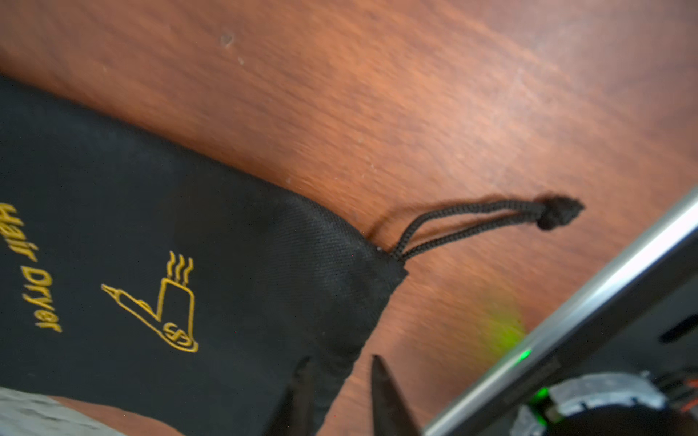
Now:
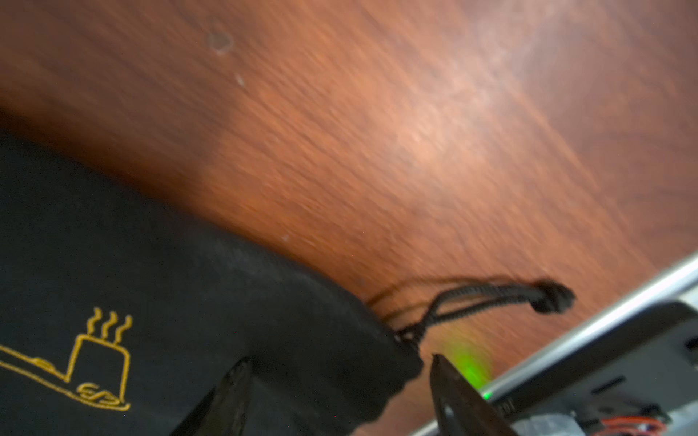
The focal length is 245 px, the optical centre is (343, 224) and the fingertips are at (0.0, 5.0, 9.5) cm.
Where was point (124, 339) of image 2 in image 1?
[189, 280]
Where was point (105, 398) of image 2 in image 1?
[182, 337]
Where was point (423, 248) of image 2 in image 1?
[404, 176]
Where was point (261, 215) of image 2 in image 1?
[268, 164]
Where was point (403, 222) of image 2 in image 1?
[379, 152]
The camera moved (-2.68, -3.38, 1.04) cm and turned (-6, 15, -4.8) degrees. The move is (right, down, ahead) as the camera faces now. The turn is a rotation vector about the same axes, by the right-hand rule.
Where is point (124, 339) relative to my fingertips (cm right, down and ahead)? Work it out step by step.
Same point in image 1: (189, 280)
Lens distortion: small
Corrected for the turn = (189, 280) rotated by (6, -15, 4.8) degrees = (79, 245)
Disparity in y = 245 − 339 = -94 px
Pixels from centre = 245 − 224 = 21 px
Depth = (focal length × move down − pixels from centre × move ahead) ÷ disparity = (245 × (-3.38) − 21 × 1.04) ÷ (-94) = (-828.1 − 21.84) ÷ (-94) = -849.94 ÷ (-94) = 9.0 cm
Right of the camera ≈ -8.1 cm
Down from the camera ≈ 3.9 cm
From the fingertips = (right, down, depth) − fingertips = (-8.1, 3.9, 9.0) − (0.0, 5.0, 9.5) = (-8.1, -1.1, -0.5) cm
Between the fingers? no
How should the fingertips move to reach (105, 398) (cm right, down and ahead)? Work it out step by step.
Same point in image 1: (182, 337)
Lens distortion: small
Corrected for the turn = (182, 337) rotated by (6, -15, 4.8) degrees = (69, 312)
Disparity in y = 312 − 398 = -86 px
Pixels from centre = 312 − 224 = 88 px
Depth = (focal length × move down − pixels from centre × move ahead) ÷ disparity = (245 × (-3.38) − 88 × 1.04) ÷ (-86) = (-828.1 − 91.52) ÷ (-86) = -919.62 ÷ (-86) = 10.7 cm
Right of the camera ≈ -10.4 cm
Down from the camera ≈ 7.1 cm
From the fingertips = (right, down, depth) − fingertips = (-10.4, 7.1, 10.7) − (0.0, 5.0, 9.5) = (-10.4, 2.1, 1.2) cm
Between the fingers? no
